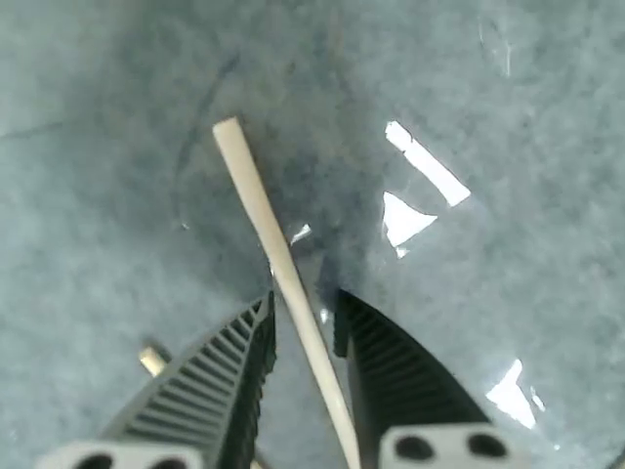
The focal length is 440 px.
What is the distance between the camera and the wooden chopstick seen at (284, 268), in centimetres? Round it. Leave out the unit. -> 12
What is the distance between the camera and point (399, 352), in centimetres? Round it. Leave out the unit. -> 10
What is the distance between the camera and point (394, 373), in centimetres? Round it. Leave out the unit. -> 9
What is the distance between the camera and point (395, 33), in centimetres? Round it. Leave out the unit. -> 9
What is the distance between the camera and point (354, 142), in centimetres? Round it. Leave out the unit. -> 10
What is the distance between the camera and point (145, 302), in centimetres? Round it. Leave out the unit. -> 12
